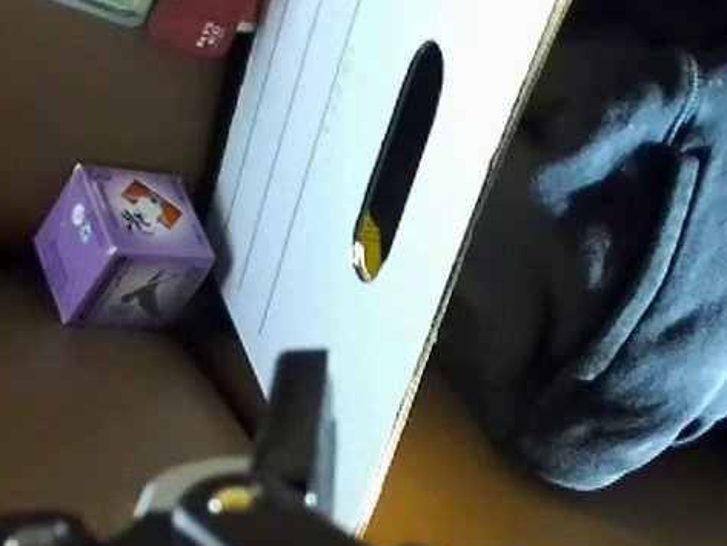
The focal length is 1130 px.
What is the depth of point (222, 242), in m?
0.623
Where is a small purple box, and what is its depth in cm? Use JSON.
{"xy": [125, 248], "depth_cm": 56.1}
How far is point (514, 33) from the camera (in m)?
0.358
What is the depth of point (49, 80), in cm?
55.2
